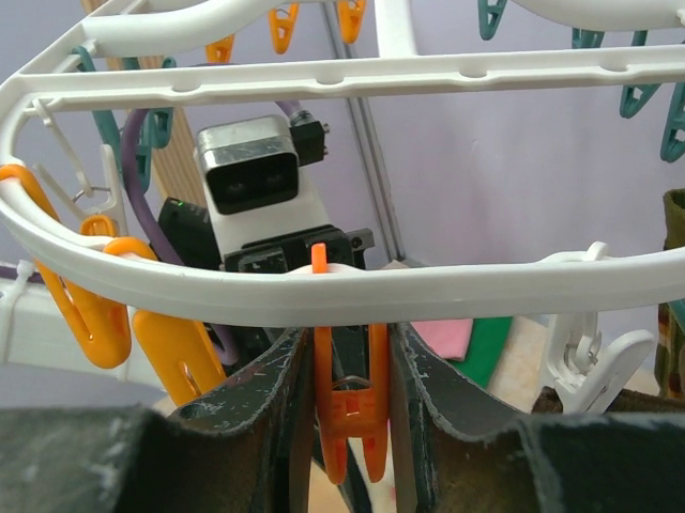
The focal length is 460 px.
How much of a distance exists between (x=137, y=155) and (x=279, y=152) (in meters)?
0.06

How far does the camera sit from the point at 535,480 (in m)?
0.03

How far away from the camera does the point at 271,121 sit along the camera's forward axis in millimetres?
218

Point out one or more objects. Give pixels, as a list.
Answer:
- white oval hanger (363, 295)

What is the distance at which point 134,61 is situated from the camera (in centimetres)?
23.4

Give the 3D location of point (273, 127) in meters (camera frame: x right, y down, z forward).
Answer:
(-0.032, -0.059, 0.216)

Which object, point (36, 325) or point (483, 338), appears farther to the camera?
point (483, 338)

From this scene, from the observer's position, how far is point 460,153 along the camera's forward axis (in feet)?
2.34

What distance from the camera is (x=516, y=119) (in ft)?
1.97

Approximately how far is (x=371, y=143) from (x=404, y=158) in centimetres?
7.7

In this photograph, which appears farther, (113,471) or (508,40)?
(508,40)

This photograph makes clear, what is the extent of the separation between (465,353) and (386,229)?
0.40 metres

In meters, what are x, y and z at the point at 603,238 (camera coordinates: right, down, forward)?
(0.330, -0.022, 0.565)

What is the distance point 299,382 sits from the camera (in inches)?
3.85

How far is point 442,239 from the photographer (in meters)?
0.85

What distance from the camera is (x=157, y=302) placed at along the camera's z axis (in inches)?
4.75

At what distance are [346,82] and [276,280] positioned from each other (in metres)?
0.12

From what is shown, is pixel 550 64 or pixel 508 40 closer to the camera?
pixel 550 64
